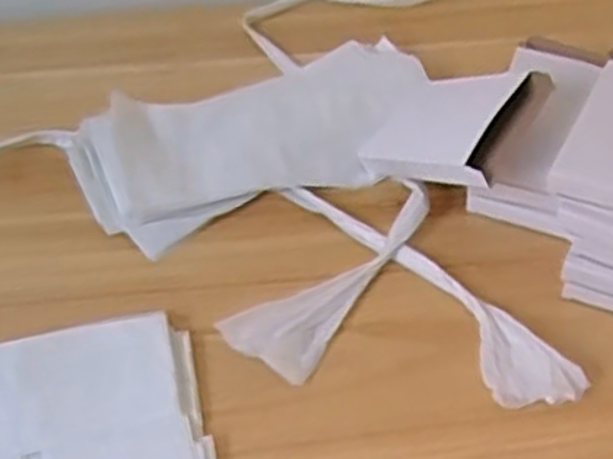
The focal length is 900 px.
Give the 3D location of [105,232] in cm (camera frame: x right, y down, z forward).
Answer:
(-14.4, 0.3, 67.2)

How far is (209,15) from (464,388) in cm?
47.4

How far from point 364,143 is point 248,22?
0.214m

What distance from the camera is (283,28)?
858 mm

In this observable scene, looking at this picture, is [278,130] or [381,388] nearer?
[381,388]

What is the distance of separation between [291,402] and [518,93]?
0.852ft

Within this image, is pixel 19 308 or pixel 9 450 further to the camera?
pixel 19 308

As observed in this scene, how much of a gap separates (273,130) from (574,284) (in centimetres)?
25.9

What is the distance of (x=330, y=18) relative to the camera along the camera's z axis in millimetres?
856

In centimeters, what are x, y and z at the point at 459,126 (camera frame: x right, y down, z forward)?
(11.6, -7.9, 68.1)

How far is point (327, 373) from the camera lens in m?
0.572

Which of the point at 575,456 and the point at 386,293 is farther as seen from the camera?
the point at 386,293

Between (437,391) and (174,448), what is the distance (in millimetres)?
163

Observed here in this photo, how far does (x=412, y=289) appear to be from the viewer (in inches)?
24.00

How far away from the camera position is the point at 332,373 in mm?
572

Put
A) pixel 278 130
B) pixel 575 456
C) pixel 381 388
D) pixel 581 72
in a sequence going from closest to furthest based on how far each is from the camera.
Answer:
pixel 575 456 < pixel 381 388 < pixel 581 72 < pixel 278 130

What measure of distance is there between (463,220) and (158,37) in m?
0.365

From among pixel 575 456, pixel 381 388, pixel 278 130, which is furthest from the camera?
pixel 278 130

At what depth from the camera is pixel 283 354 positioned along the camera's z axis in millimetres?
567

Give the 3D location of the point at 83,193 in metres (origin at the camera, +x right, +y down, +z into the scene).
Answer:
(-0.165, -0.026, 0.697)

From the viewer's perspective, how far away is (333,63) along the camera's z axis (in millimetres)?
737

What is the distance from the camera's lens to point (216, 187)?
0.677 meters

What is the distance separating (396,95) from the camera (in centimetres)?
70.5
